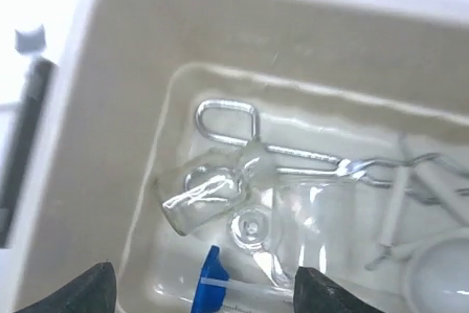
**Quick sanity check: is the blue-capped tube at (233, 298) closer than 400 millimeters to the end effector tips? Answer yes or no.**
Yes

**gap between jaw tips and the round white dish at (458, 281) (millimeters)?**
~233 millimeters

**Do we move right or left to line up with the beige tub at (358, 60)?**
Right

